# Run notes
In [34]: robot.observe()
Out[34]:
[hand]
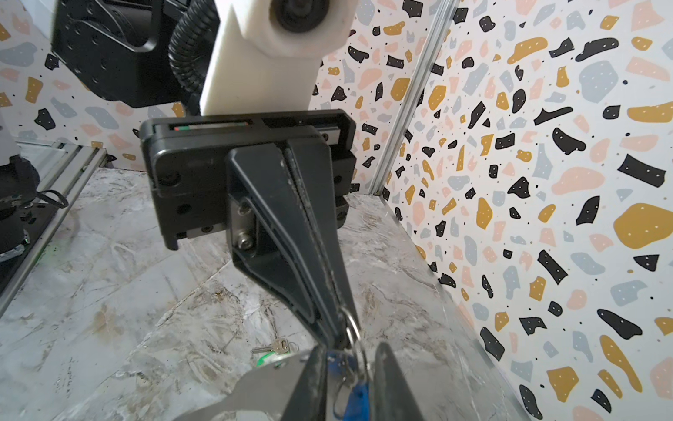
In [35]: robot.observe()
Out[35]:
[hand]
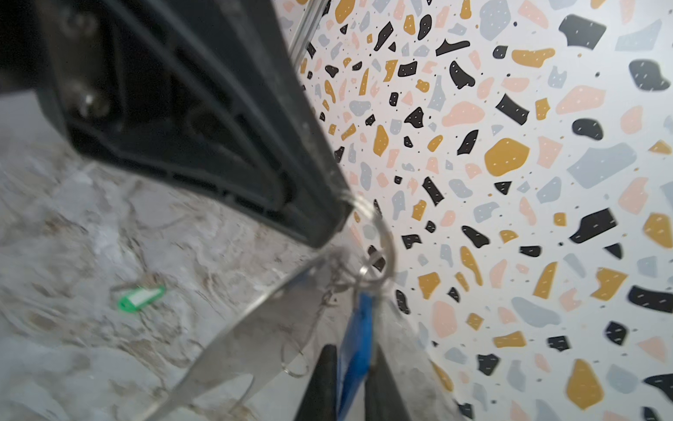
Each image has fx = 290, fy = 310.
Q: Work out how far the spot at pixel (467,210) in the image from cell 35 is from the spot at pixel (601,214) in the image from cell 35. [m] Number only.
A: 0.184
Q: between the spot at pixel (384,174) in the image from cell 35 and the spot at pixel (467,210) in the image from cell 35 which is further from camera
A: spot at pixel (384,174) in the image from cell 35
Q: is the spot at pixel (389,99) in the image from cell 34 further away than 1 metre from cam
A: No
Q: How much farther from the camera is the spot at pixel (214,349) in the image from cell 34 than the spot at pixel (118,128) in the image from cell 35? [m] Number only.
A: 0.348
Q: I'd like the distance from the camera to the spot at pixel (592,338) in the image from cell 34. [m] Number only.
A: 0.437
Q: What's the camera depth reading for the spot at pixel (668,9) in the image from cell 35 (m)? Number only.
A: 0.325
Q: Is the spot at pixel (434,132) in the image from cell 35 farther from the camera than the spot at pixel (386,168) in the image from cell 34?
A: No
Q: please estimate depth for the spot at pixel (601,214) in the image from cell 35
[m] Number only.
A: 0.384
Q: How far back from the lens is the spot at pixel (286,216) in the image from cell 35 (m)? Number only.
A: 0.069
